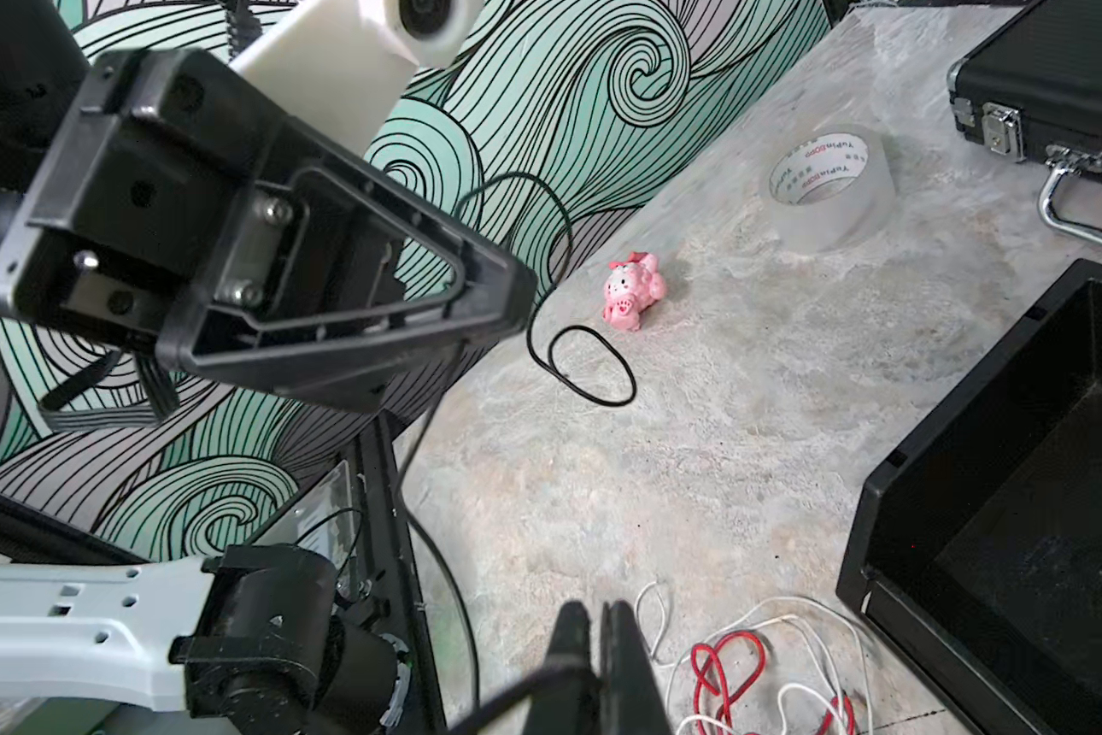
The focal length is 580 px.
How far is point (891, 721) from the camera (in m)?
0.261
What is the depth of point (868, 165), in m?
0.429
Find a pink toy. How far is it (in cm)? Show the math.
Location: (635, 286)
Endpoints: (632, 331), (638, 252)
Apparent size = √((638 - 632)² + (331 - 252)²) = 79 px
True size ≈ 6.7 cm
Distance from the camera = focal length · true size / apparent size = 580 · 6.7 / 79 = 49.2 cm
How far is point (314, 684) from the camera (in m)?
0.335
